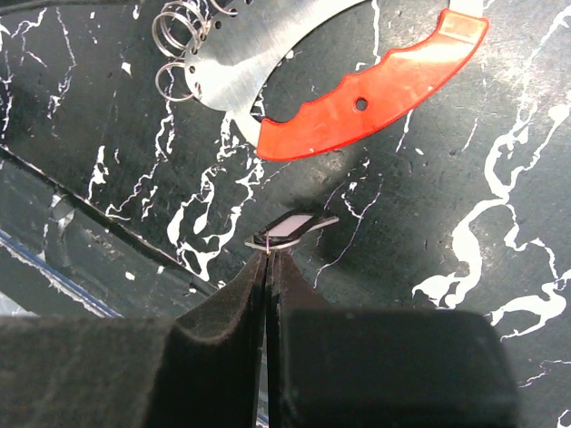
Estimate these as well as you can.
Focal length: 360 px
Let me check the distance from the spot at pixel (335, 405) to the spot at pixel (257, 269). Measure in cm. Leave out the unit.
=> 8.8
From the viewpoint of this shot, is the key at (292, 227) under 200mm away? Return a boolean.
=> true
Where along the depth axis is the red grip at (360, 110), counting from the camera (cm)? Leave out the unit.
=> 17.0
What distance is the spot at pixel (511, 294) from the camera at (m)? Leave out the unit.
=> 0.175
